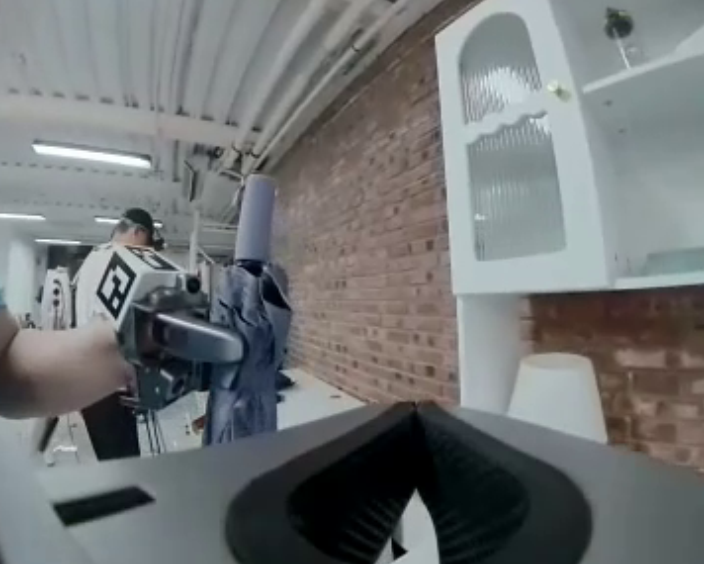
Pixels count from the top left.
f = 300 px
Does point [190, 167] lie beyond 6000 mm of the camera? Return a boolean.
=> False
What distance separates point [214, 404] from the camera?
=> Approximately 243 mm.
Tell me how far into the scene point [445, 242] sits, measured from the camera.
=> Approximately 1002 mm.
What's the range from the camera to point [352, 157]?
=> Approximately 1572 mm.
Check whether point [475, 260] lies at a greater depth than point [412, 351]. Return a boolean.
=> False
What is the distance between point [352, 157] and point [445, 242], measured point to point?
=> Approximately 855 mm.
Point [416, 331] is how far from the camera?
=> Approximately 1143 mm.
